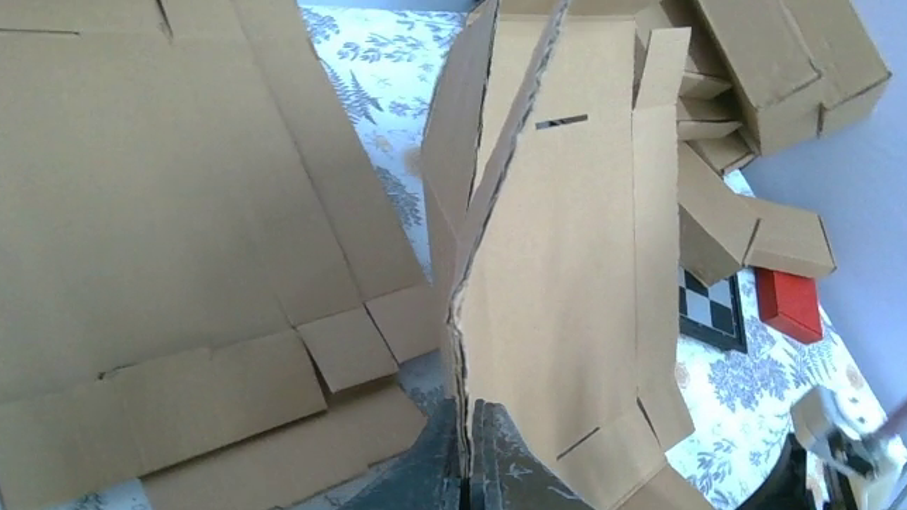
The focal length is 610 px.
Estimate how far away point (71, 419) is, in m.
0.330
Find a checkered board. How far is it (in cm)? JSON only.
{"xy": [709, 305], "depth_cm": 65.1}
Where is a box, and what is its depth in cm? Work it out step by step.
Pixel: (809, 71)
Endpoints: (731, 75), (862, 24)
Span in pixels = √((862 − 731)² + (75 − 24)²) = 141 px
Physical span ≈ 13.6 cm
Depth = focal length × physical span ÷ span in pixels = 610 × 13.6 ÷ 141 = 58.8 cm
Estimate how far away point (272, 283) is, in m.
0.424
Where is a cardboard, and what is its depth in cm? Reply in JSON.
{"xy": [145, 220], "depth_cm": 39.8}
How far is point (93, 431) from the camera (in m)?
0.332
